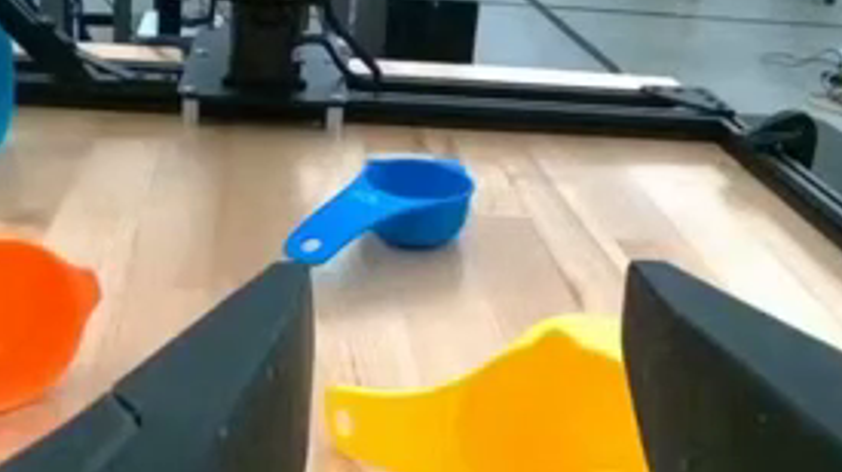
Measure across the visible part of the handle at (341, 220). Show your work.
Real span ≈ 6.7 cm
Opposite edges: (286, 253), (389, 193)
Span in the image = √((389 - 286)² + (253 - 193)²) = 119 px
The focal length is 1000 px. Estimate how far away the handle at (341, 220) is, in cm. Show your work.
Depth = focal length × real span / span in the image = 1000 × 6.7 / 119 = 56.3 cm
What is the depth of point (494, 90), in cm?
83.9
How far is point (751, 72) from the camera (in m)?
4.229
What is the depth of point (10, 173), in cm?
63.1
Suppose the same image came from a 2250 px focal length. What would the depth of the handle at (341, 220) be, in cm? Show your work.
Depth = focal length × real span / span in the image = 2250 × 6.7 / 119 = 126.7 cm
